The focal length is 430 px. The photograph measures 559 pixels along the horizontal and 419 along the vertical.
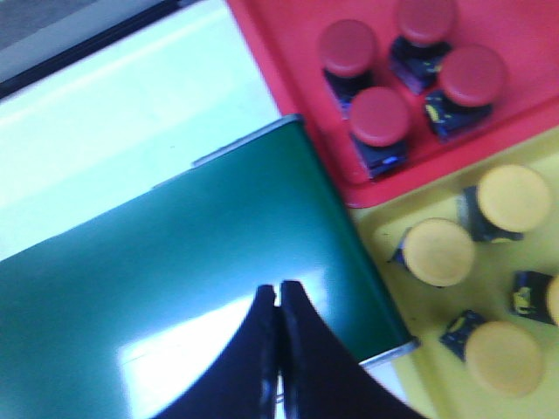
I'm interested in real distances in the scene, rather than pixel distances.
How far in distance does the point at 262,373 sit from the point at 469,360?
0.197m

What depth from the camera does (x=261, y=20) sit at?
0.368 m

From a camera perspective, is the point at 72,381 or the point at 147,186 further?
the point at 147,186

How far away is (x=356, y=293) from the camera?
0.252 meters

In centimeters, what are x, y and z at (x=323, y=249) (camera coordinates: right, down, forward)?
(2.8, 3.0, 26.1)

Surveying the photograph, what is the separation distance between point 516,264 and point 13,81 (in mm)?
456

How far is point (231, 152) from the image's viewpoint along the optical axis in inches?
11.07

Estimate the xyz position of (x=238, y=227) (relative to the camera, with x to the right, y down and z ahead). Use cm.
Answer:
(-2.4, 1.8, 27.2)

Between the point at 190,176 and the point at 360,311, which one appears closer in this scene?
the point at 360,311

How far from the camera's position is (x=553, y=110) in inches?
11.33

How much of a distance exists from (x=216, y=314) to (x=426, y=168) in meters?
0.170

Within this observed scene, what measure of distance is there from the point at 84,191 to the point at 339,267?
9.52 inches

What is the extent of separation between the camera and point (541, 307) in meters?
0.275

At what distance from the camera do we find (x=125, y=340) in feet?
0.887

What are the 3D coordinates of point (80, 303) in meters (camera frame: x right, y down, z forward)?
(-0.126, 0.067, 0.280)

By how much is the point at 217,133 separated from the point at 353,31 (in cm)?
14.4

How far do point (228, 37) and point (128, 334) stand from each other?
0.257 metres

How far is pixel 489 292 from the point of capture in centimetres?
30.3

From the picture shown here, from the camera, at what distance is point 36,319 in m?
0.283

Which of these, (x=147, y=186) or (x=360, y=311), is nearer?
(x=360, y=311)

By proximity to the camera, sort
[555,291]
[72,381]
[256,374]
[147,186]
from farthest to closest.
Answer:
[147,186], [72,381], [555,291], [256,374]

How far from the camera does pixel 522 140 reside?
0.288m

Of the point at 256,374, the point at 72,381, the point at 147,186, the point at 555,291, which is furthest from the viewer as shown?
the point at 147,186
